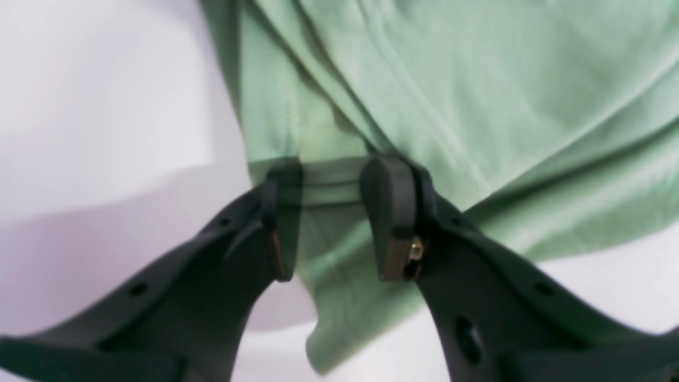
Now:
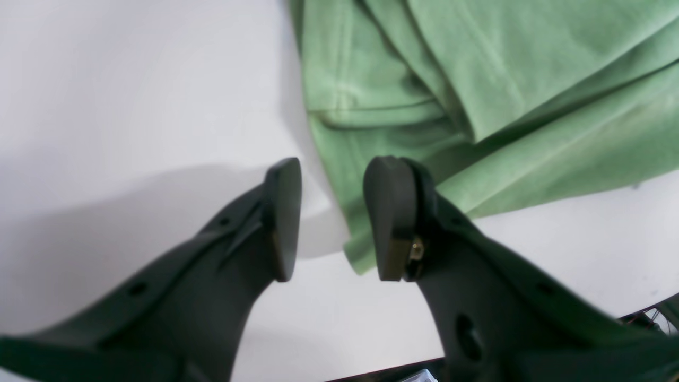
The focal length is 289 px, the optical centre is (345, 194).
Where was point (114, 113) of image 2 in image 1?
[33, 120]
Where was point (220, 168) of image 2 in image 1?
[176, 192]
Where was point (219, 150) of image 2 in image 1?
[174, 170]
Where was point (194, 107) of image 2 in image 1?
[140, 115]
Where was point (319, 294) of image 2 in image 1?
[300, 336]
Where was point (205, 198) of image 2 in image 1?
[158, 227]
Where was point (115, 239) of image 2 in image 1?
[44, 273]
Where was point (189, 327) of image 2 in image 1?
on the gripper
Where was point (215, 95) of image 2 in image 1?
[168, 101]
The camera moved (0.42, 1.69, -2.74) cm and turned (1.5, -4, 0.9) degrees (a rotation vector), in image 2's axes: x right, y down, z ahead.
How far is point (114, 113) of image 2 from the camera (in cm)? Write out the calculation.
Same point in image 1: (33, 120)
Lens distortion: too large to triangulate
Depth by eye ≈ 14.4 cm
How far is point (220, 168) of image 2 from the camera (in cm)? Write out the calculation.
Same point in image 1: (176, 192)
Lens distortion: small
Corrected for the turn = (176, 192) rotated by (-1.5, 4, -0.9) degrees = (202, 202)
Disparity in y = 202 − 168 = 34 px
Pixels from centre = 202 − 194 = 8 px
Depth = (focal length × move down − pixels from centre × move ahead) / disparity = (289 × 1.69 − 8 × (-2.74)) / 34 = (488.41 − (-21.92)) / 34 = 510.33 / 34 = 15.0 cm
